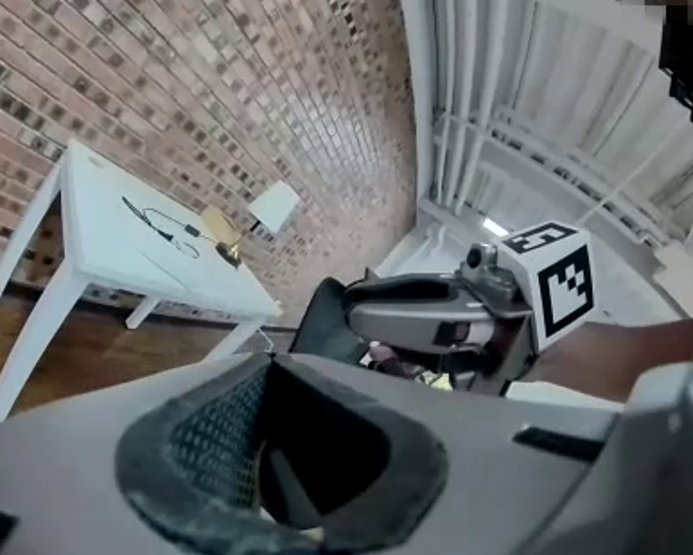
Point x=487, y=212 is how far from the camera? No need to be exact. approx. 3.71m
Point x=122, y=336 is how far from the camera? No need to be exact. approx. 1.09m
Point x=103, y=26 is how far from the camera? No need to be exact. approx. 0.34m
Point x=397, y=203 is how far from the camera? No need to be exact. approx. 3.09m
